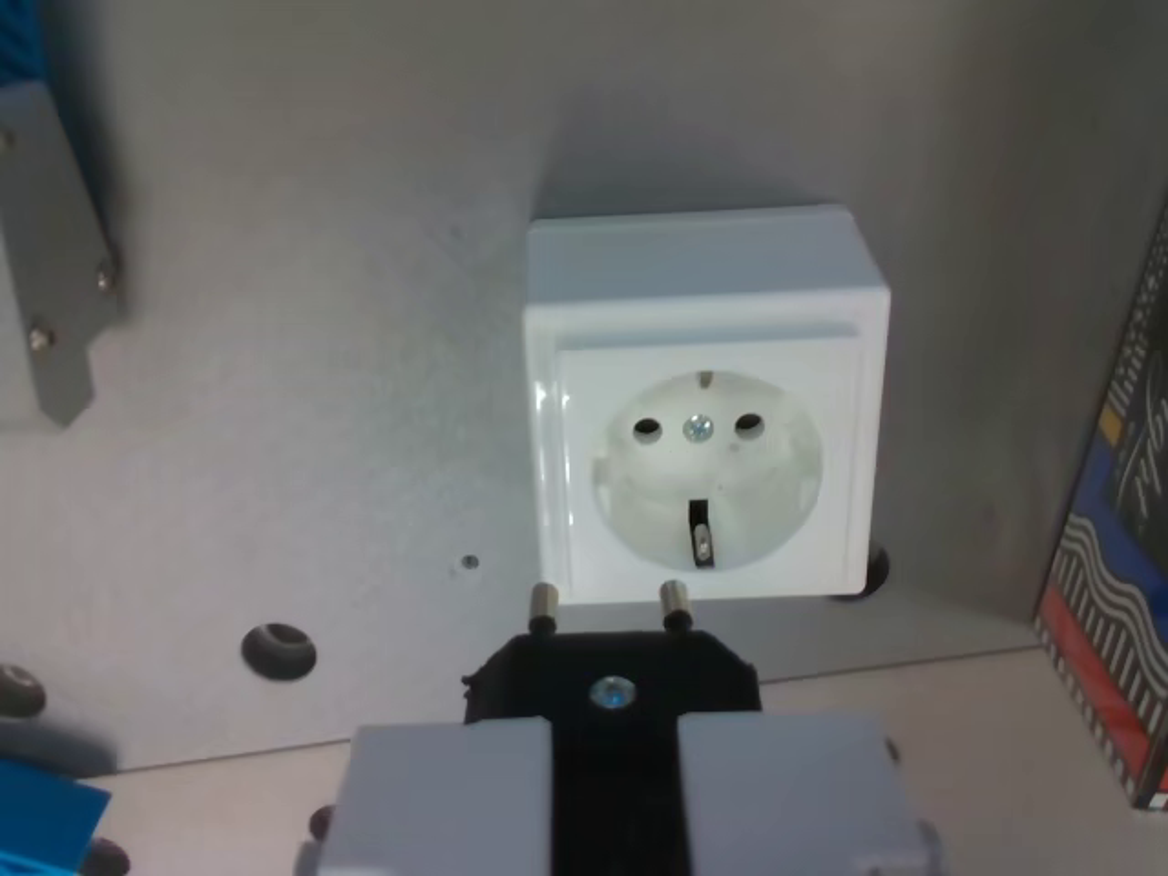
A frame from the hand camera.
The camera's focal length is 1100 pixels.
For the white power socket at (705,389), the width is 59mm.
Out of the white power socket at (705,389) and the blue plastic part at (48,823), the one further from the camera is the blue plastic part.
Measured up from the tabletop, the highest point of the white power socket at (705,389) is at 52mm.
